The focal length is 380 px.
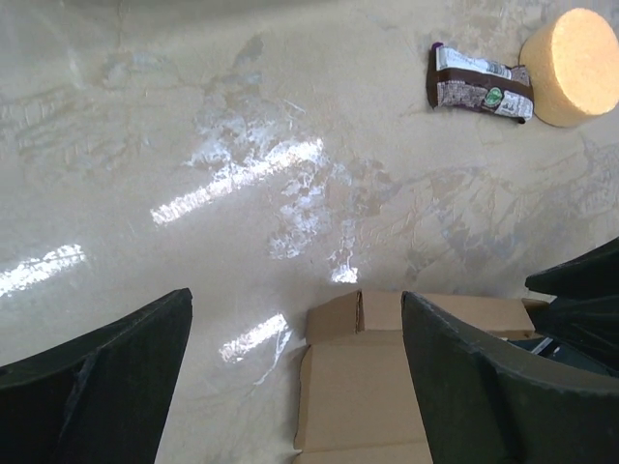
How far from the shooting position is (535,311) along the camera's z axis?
0.27 m

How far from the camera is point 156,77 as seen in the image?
26.3 centimetres

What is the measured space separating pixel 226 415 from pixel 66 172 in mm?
196

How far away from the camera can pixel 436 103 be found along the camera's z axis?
0.33 metres

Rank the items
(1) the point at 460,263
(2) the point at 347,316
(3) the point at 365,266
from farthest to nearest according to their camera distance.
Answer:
1. (1) the point at 460,263
2. (3) the point at 365,266
3. (2) the point at 347,316

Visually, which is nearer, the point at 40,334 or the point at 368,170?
the point at 40,334

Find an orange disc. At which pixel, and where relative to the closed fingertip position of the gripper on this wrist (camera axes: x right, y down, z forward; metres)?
[572,63], offset (0.255, -0.190, 0.210)

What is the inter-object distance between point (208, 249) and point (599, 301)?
0.26 meters

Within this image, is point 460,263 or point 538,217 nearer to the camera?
point 460,263

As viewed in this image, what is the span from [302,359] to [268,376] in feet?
0.09

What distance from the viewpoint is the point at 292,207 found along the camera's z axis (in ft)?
0.96

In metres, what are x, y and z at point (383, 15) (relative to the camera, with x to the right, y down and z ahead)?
(0.061, -0.196, 0.334)

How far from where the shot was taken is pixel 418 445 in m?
0.32

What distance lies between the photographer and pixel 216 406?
26.4 cm

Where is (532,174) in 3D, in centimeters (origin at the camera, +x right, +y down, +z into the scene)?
(22.4, -6.3, 38.7)

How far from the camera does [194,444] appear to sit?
0.26 metres

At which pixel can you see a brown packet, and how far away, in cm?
(481, 84), 33.9 cm

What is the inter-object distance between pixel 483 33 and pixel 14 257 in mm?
439

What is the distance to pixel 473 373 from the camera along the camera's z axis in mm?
82
